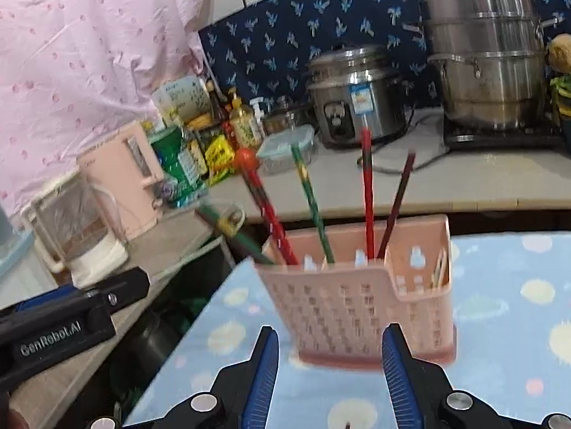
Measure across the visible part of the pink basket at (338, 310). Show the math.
Actual span ≈ 15.7 cm
Edge pixels: (351, 224), (361, 367)
Apparent span = √((361 - 351)² + (367 - 224)²) = 143 px
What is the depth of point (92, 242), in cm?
62.2
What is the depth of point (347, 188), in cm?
70.5
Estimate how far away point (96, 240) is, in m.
0.619
